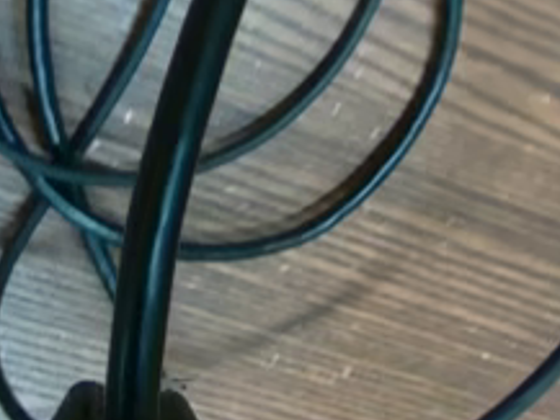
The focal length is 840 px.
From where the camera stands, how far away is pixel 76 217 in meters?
0.198

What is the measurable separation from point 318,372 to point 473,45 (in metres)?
0.098

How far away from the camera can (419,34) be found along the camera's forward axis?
0.715 feet

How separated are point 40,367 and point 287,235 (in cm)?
7.3

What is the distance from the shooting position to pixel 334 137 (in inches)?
8.65

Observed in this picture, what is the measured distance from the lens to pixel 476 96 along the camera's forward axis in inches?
9.02

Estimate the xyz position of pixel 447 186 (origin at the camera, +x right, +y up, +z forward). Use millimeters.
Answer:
(44, 7, 236)

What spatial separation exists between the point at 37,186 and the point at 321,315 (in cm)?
8.7

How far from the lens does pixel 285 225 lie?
224 millimetres

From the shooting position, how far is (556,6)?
0.747 feet

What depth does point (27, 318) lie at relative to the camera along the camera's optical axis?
21.0cm

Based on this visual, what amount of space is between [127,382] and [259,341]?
0.150m

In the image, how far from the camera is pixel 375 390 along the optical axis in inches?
9.91

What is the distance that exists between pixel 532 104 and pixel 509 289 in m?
0.054

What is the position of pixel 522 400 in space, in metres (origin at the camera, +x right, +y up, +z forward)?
(0.069, -0.055, 0.267)

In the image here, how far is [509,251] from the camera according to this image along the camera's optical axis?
250 mm

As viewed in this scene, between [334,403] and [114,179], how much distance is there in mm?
96

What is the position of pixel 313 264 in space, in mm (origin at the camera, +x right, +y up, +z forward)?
(8, -14, 231)
